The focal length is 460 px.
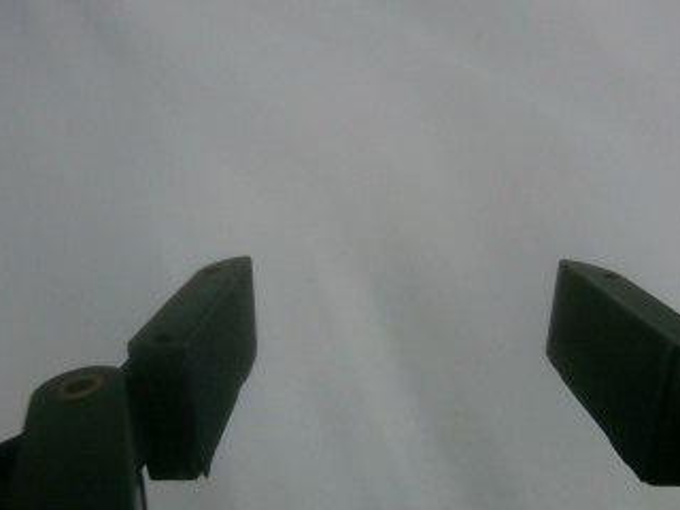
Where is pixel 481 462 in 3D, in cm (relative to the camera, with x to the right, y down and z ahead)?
(6.2, 9.0, 19.7)

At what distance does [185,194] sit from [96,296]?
5.9 cm

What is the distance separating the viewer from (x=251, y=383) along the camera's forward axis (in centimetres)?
19.9

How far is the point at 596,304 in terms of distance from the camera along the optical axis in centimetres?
8.5

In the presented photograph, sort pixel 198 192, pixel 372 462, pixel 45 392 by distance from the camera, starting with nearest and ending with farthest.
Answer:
pixel 45 392 < pixel 372 462 < pixel 198 192

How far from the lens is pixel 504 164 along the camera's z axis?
23.4cm

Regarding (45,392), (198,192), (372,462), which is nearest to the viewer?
(45,392)

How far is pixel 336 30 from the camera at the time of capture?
0.247 metres

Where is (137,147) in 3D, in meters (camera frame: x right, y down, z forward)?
(-0.096, -0.051, 0.222)

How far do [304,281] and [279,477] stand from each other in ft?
0.272

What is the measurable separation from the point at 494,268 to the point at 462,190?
0.042 meters

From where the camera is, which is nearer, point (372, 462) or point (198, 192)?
point (372, 462)

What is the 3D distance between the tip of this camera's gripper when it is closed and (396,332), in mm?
101

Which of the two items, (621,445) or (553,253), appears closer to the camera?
(621,445)

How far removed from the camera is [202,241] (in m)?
0.213

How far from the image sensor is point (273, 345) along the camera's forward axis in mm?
204

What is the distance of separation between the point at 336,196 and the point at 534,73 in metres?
0.134

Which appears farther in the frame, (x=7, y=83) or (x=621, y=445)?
(x=7, y=83)

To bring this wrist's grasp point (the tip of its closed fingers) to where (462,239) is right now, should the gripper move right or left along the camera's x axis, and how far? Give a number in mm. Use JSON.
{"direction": "right", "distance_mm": 46}

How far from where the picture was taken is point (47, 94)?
0.741 feet

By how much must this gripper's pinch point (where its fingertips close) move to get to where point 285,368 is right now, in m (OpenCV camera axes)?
(-0.037, 0.041, 0.090)

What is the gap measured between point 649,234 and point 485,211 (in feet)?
0.290

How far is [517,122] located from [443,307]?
110 millimetres

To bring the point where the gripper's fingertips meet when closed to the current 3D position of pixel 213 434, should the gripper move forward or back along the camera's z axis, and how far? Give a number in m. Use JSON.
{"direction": "back", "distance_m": 0.034}

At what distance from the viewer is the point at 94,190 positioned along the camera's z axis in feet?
0.708

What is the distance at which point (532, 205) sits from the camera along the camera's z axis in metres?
0.230

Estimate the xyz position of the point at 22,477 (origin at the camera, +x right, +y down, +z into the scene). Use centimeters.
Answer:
(-3.5, 2.4, 5.1)
